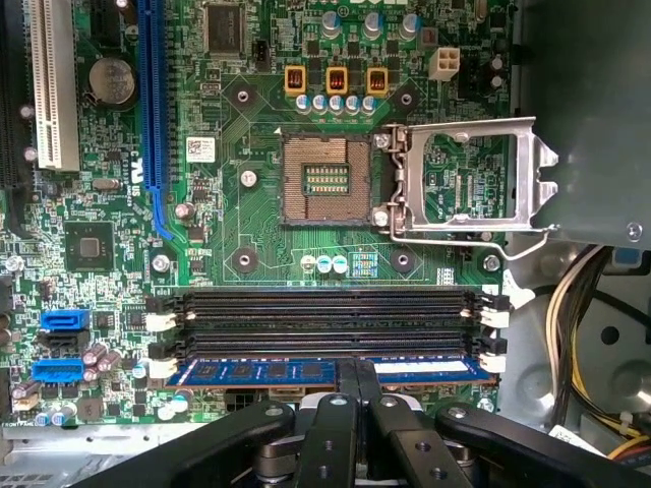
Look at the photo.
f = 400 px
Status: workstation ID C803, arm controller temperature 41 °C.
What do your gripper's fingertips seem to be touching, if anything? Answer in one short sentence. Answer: My fingertips seem to be touching the middle of the blue memory stick.
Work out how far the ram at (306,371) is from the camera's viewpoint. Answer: The depth is 174 millimeters.
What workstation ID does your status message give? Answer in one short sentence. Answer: My status message gives the workstation ID as C803.
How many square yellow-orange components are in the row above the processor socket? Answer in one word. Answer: Three
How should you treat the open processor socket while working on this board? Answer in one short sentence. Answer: I should keep my fingers clear of the socket's contacts, because they are delicate and bend easily.
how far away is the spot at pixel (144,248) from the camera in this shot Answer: 188 millimeters from the camera.
